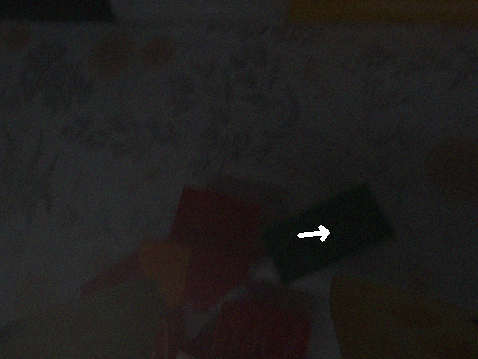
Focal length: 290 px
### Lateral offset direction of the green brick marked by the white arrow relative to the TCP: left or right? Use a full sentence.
With respect to the fingers, the green brick marked by the white arrow is located on the right.

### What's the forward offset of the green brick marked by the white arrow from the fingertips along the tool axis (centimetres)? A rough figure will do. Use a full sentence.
The approach depth from the fingertips to the green brick marked by the white arrow is about 6 cm.

